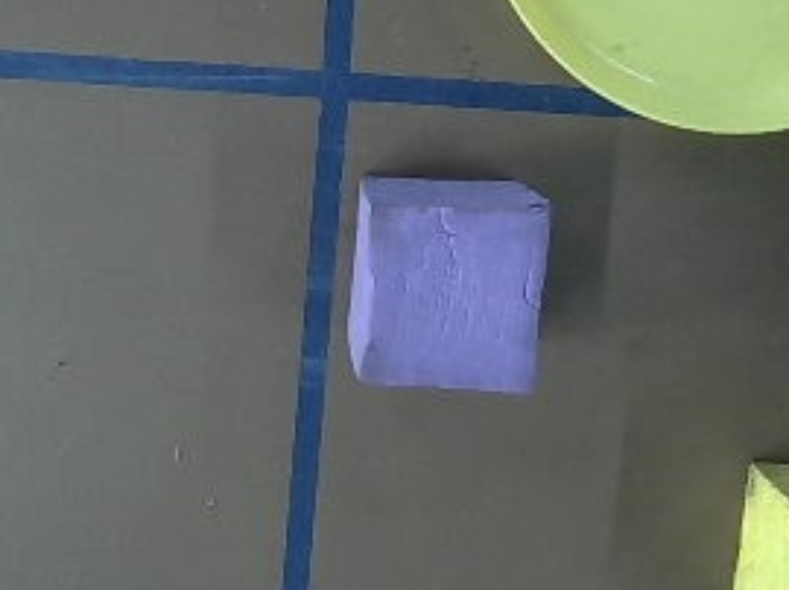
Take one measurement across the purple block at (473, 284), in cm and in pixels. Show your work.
Physical size ≈ 6.0 cm
Opposite edges: (354, 276), (541, 289)
Size in pixels = sqrt((541 - 354)^2 + (289 - 276)^2) = 187 px
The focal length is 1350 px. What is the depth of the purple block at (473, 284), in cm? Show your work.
Depth = focal length * physical size / size in pixels = 1350 * 6.0 / 187 = 43.3 cm
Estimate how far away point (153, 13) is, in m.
0.474
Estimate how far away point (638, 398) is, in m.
0.499
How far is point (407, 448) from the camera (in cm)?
50.2
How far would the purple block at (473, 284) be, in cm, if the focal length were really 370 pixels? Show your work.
Depth = focal length * physical size / size in pixels = 370 * 6.0 / 187 = 11.9 cm
